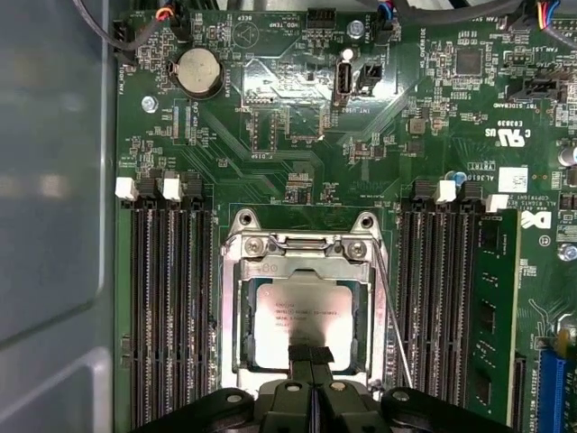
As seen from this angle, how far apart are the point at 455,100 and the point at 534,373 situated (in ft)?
0.43

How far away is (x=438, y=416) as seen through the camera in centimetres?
9.7

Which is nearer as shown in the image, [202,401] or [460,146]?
[202,401]

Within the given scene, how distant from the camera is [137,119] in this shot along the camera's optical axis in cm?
16.6

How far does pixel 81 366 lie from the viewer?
15.2 cm

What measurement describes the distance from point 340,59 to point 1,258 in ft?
0.48

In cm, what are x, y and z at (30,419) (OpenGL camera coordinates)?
(-9.1, -7.0, -12.4)

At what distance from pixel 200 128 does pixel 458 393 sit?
0.17m

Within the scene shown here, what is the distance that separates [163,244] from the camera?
16.5 centimetres

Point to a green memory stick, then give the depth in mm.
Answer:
[491,308], 144 mm

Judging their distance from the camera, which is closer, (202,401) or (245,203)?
(202,401)

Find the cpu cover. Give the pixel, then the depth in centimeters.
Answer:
[302, 260], 16.0 centimeters

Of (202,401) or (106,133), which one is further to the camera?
(106,133)

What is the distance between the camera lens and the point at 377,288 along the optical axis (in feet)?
0.54

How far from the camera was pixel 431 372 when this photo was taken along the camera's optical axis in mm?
164

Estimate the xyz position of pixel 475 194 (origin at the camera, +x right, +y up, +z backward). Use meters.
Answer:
(0.076, 0.011, -0.144)

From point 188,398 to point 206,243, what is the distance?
7.5 cm

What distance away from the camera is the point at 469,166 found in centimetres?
16.3

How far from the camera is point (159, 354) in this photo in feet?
0.55

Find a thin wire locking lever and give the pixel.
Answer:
(394,319)
